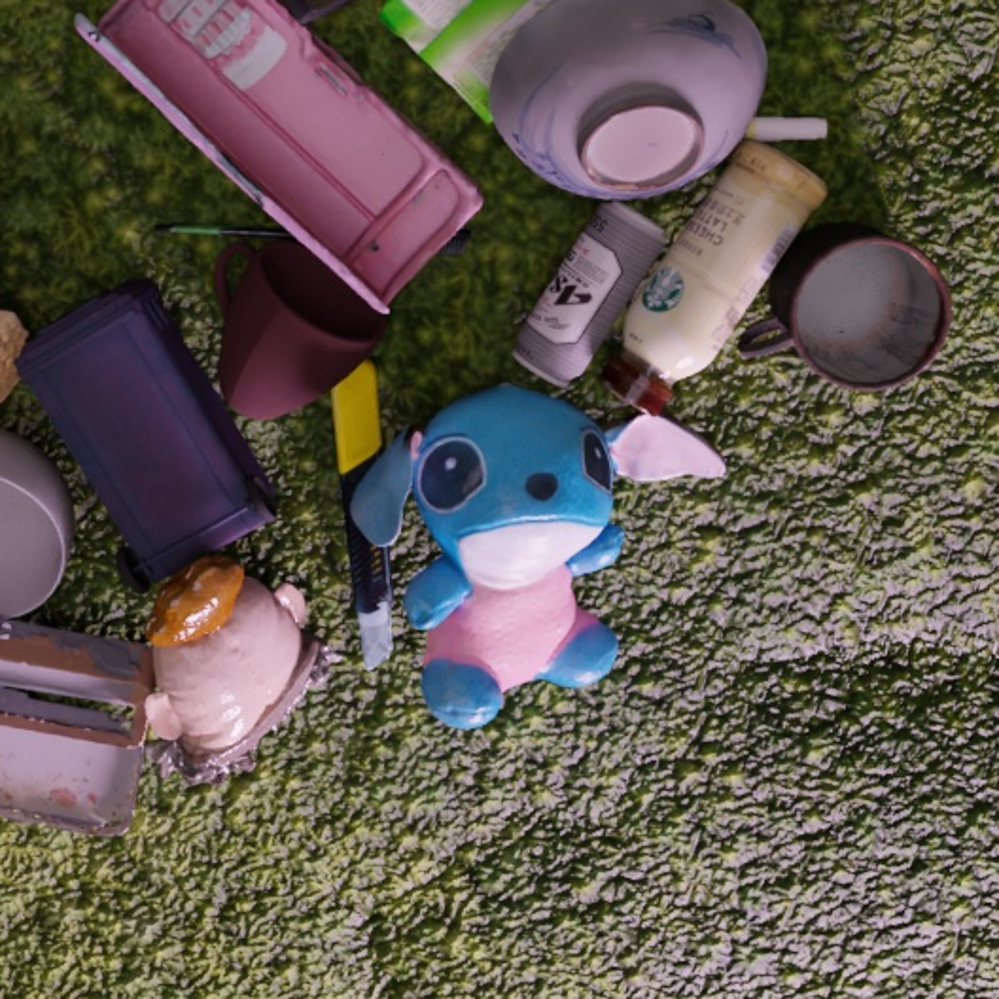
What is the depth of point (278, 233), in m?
1.020
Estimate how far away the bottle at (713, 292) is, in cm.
98.2
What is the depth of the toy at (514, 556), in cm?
101.1
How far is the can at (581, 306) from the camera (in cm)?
100.2
